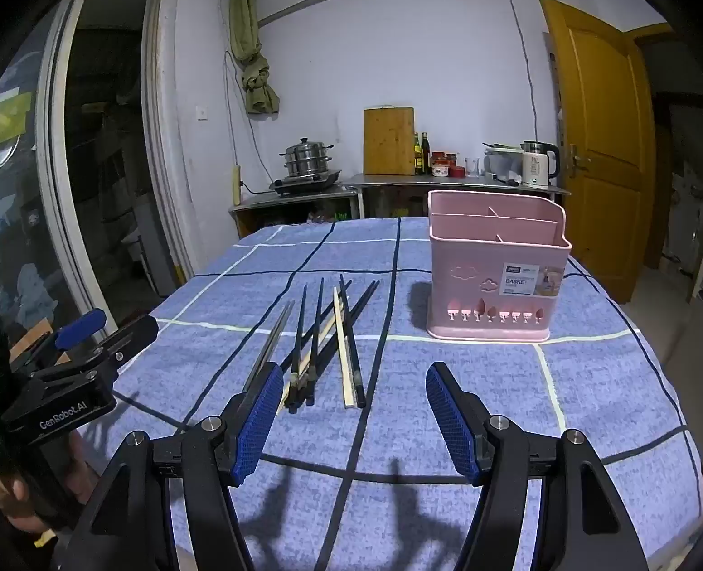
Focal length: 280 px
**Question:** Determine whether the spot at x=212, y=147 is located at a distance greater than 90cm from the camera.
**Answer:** Yes.

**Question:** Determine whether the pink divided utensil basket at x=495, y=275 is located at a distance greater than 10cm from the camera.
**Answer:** Yes.

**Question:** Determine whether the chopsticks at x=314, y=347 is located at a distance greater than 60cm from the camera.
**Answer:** No.

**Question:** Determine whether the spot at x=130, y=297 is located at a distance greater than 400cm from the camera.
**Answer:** No.

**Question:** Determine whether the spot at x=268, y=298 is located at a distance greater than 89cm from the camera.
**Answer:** No.

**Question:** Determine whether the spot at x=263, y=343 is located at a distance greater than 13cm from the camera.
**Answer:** Yes.

